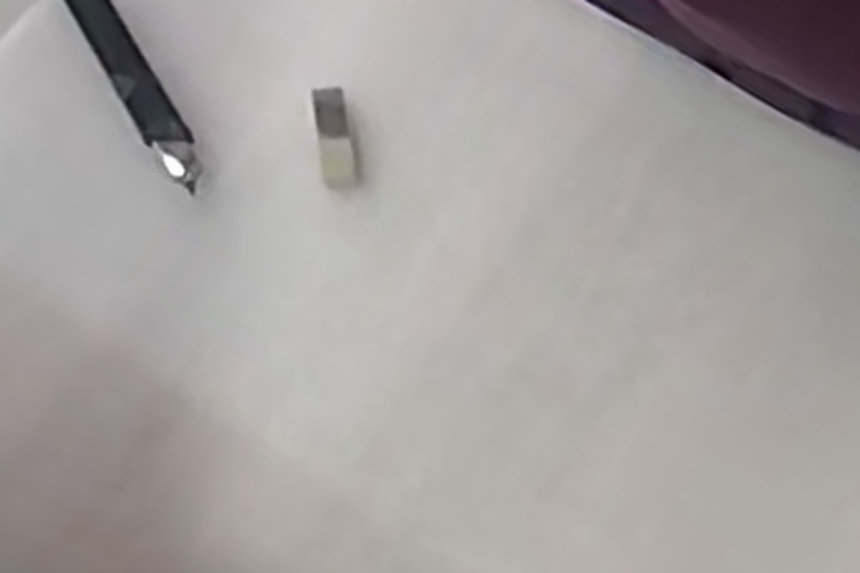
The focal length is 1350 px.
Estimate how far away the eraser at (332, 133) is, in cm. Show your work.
Edge pixels: (327, 87), (345, 193)
Physical size ≈ 3.8 cm
Size in the image = √((345 - 327)² + (193 - 87)²) = 108 px
Distance = focal length × physical size / size in the image = 1350 × 3.8 / 108 = 47.5 cm
